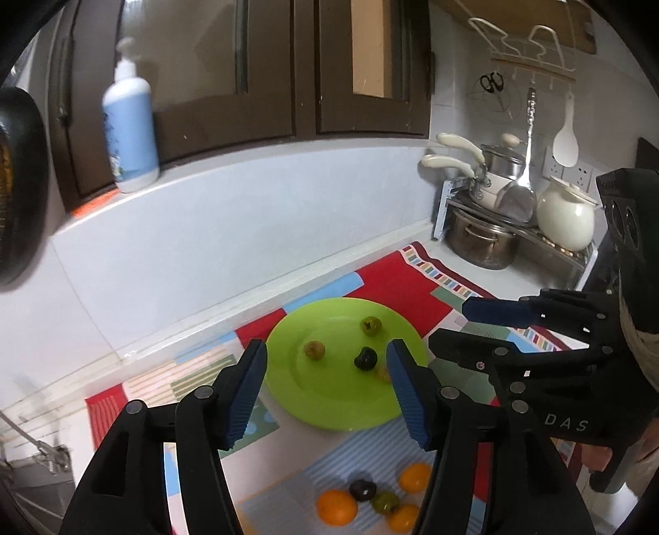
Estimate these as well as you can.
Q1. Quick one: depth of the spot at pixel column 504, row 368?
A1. 8.7 centimetres

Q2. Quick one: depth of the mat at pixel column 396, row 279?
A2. 47.3 centimetres

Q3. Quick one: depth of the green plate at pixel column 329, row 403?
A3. 27.5 centimetres

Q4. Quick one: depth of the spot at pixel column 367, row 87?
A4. 38.7 centimetres

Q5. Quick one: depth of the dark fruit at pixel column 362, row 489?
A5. 17.7 centimetres

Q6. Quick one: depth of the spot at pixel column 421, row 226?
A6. 57.9 centimetres

